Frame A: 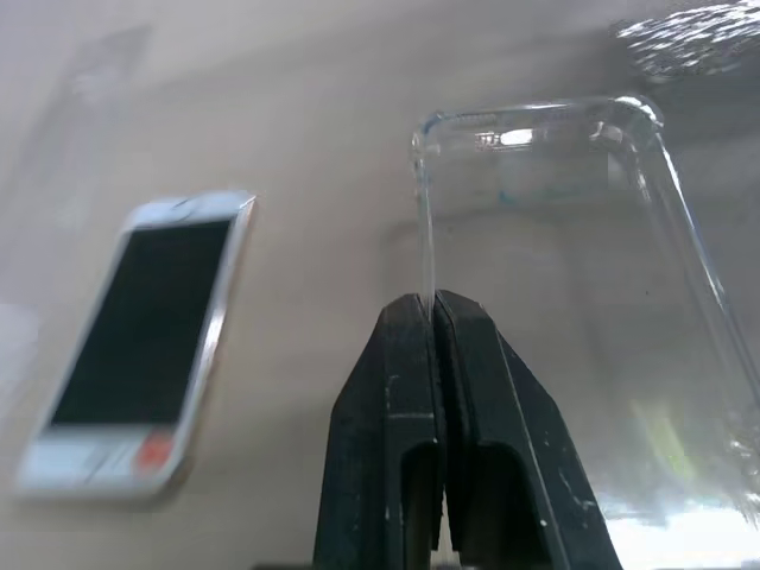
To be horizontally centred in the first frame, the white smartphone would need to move right.
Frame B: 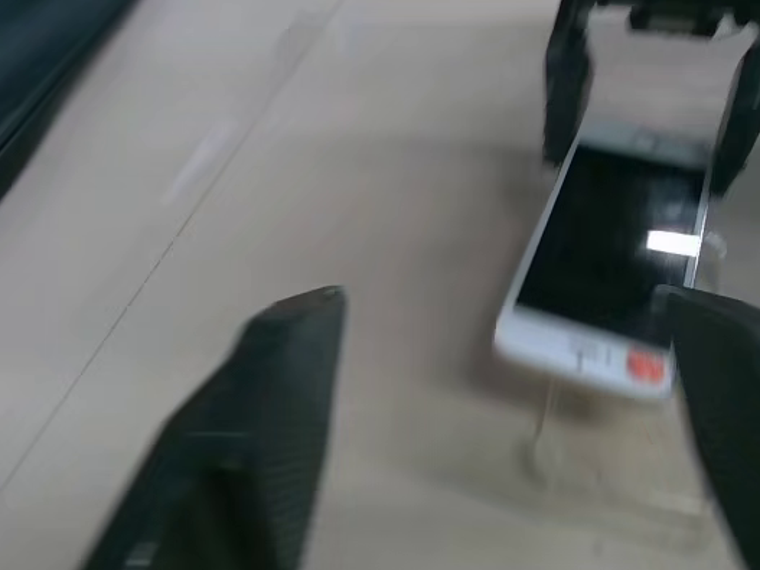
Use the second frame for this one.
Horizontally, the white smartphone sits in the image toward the right.
